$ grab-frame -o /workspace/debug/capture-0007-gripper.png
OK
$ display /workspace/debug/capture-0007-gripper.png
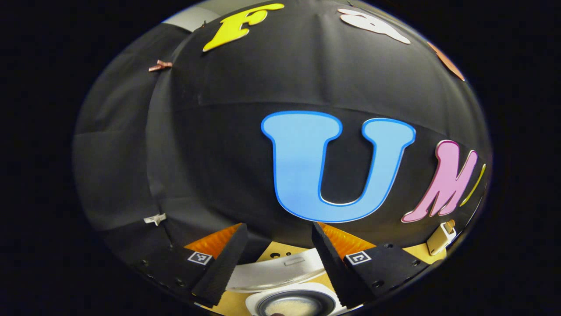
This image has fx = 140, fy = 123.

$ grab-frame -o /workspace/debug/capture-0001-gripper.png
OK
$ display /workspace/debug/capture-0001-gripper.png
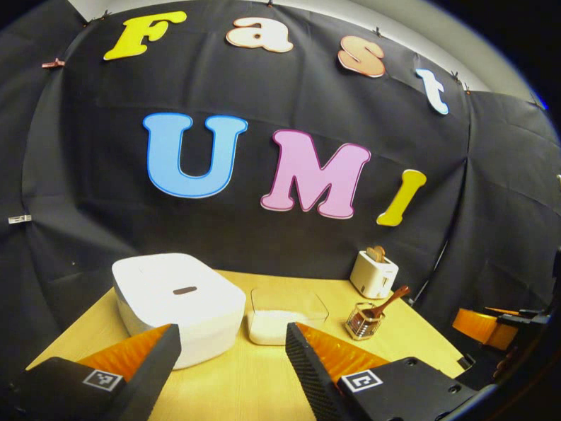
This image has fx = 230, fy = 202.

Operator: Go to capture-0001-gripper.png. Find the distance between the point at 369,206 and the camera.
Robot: 85.2 cm.
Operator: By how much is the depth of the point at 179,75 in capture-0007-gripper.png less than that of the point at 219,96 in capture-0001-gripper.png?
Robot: 30.0 cm.
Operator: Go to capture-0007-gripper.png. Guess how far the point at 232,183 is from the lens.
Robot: 40.3 cm.
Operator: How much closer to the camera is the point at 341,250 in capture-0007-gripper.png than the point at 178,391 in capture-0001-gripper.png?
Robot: 19.6 cm.
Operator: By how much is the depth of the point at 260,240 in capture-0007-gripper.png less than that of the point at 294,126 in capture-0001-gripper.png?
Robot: 17.8 cm.
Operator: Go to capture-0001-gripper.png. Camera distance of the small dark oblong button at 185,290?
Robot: 39.7 cm.
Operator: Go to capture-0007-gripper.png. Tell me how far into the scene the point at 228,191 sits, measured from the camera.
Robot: 42.1 cm.
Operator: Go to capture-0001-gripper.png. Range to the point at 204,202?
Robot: 74.3 cm.
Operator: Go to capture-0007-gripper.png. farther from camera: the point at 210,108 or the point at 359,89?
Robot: The point at 210,108.
